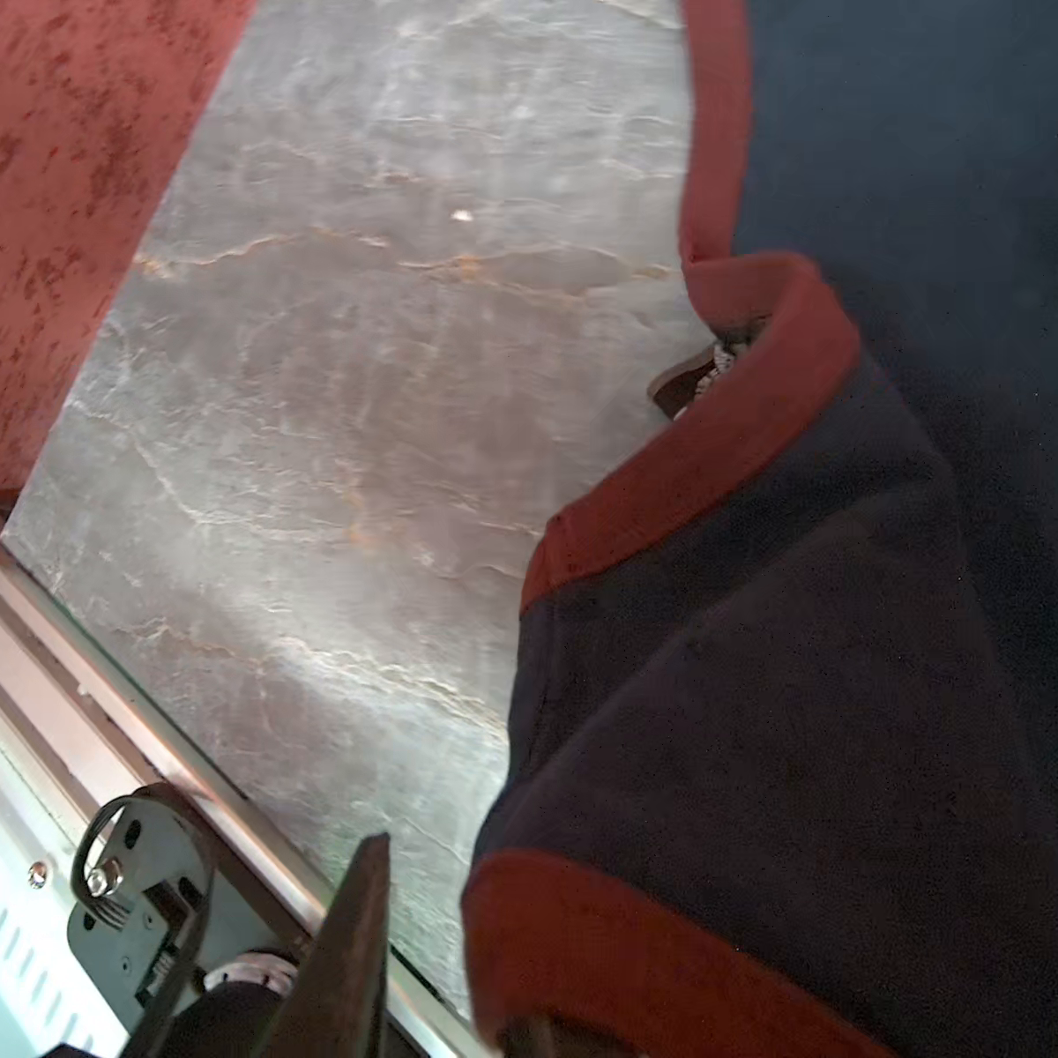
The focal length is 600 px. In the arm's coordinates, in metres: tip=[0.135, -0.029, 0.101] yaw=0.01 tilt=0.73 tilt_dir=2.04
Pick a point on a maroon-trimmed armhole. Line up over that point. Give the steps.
Maroon-trimmed armhole: pixel (585, 953)
Where the gripper would land: (553, 753)
Offset right in the image ≈ 0.025 m
Offset up in the image ≈ 0.000 m
Image right, in the arm's axes = (cos(yaw), sin(yaw)) = (cos(0.01), sin(0.01)) = (1.000, 0.010)
Image up, in the arm's axes = (-sin(yaw), cos(yaw)) = (-0.010, 1.000)
Move = offset right × image right + offset up × image up = 0.025 × (1.000, 0.010) + 0.000 × (-0.010, 1.000) = (0.025, 0.000) m
Goal = tip + move = (0.135, -0.029) + (0.025, 0.000) = (0.160, -0.029) m
Length of the move = √(0.025² + 0.000²) = 0.025 m
Lined up before moving (within 0.02 m)? 0.025 ≥ 0.02, so no
